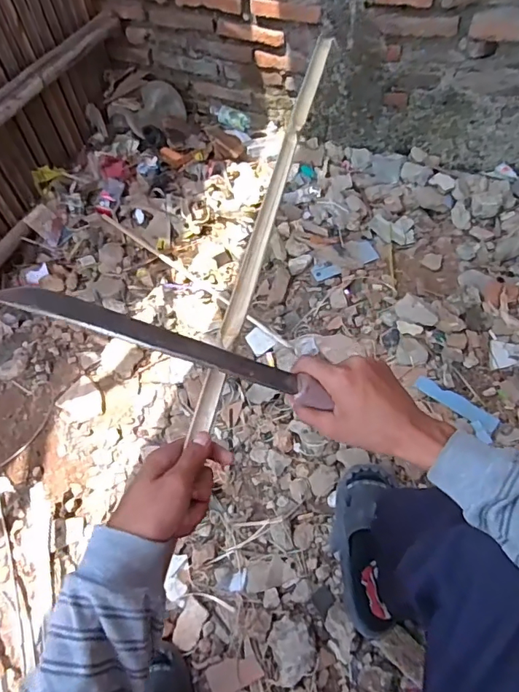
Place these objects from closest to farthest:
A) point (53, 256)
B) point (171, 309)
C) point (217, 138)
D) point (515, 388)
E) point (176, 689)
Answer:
point (176, 689) < point (515, 388) < point (171, 309) < point (53, 256) < point (217, 138)

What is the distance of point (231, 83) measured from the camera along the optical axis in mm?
1607

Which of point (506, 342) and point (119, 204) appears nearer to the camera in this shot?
point (506, 342)

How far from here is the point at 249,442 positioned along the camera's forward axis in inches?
43.02

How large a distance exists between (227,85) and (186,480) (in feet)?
5.200

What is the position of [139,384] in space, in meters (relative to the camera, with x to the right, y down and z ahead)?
(-0.302, 0.096, 1.184)

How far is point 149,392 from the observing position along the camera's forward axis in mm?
1169

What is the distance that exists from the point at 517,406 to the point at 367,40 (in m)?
1.089

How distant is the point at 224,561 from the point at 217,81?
4.976 ft

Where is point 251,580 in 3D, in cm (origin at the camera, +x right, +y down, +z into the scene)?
(-1.5, 46.0, 92.3)

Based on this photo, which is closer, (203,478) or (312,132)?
(203,478)

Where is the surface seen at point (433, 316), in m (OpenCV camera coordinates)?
(0.450, -0.076, 1.219)

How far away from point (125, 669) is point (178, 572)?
2.078 feet

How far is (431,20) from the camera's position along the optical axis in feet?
4.193

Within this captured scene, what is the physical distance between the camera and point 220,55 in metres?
1.554

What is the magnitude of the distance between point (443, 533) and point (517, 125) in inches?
55.82

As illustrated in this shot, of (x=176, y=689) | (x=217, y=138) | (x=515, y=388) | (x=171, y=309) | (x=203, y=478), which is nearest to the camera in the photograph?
(x=203, y=478)

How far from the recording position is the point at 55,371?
1.222 m

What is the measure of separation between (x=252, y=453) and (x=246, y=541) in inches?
7.57

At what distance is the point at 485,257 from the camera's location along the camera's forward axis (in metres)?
1.387

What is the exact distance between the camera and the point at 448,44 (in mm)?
1318

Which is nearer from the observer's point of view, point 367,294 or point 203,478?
point 203,478

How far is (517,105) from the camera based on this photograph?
1.393m
